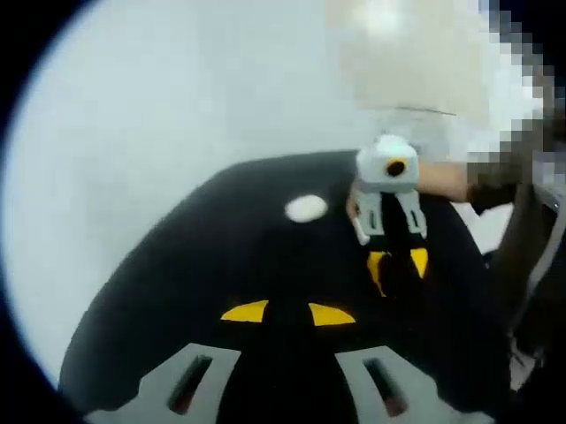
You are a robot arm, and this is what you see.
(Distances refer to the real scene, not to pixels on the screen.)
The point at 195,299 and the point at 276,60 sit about 68.8 centimetres from each other.
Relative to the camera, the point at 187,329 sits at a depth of 16.9 centimetres.
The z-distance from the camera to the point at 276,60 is 45.9 centimetres.
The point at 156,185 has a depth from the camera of 43.2 centimetres.
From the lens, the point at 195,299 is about 20.7 centimetres away.
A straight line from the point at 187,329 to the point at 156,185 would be 43.3 centimetres long.
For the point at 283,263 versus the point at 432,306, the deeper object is the point at 283,263.
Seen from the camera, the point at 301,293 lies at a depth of 19.3 centimetres.
